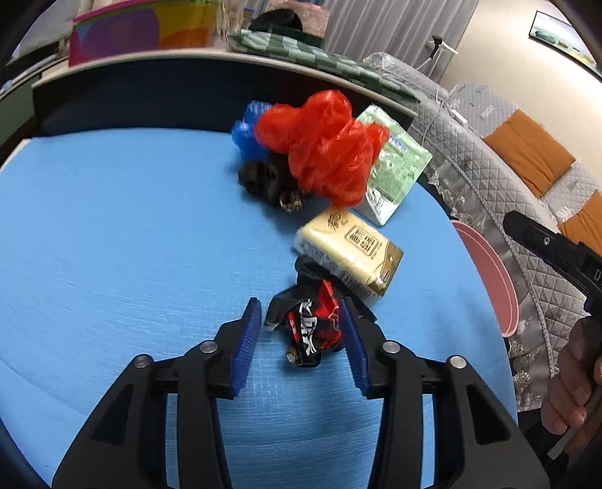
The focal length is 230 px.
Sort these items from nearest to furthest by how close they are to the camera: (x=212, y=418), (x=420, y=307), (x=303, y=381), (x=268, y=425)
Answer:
(x=212, y=418) < (x=268, y=425) < (x=303, y=381) < (x=420, y=307)

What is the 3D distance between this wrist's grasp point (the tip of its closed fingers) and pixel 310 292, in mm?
10

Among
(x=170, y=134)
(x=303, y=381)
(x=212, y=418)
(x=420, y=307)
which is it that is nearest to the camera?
(x=212, y=418)

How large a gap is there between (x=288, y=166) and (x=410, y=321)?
0.506ft

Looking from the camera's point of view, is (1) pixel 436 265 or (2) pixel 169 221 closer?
(2) pixel 169 221

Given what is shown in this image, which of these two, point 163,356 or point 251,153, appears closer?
point 163,356

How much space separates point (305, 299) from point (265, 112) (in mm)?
138

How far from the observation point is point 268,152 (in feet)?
0.566

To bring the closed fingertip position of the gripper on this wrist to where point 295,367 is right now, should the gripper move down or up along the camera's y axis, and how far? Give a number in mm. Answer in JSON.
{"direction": "down", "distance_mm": 36}

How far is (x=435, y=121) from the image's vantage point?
0.772 meters

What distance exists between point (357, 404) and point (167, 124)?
33.3 centimetres

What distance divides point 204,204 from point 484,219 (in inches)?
30.64

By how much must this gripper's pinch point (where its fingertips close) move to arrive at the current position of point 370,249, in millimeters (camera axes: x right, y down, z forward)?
(49, -32, 29)

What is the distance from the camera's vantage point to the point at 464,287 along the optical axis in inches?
8.55

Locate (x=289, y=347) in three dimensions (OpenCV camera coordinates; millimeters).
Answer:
(-6, 56, 117)

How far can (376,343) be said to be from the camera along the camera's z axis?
0.081 meters

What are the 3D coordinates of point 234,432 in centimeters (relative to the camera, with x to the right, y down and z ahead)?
(-3.4, 9.7, 8.7)

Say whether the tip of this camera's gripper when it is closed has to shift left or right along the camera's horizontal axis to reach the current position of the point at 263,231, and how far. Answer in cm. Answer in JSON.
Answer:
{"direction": "left", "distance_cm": 2.9}

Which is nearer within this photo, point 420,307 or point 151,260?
point 151,260

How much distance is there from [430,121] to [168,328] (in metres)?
1.115

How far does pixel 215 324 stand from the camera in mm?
122

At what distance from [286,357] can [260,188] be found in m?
0.130

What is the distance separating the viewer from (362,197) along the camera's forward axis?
0.556 ft

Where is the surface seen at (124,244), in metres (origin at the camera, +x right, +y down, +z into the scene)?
(-0.124, 0.000, 0.128)

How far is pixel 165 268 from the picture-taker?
5.15 inches

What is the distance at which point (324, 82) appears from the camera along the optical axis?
21.2cm

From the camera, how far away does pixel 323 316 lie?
0.392 ft
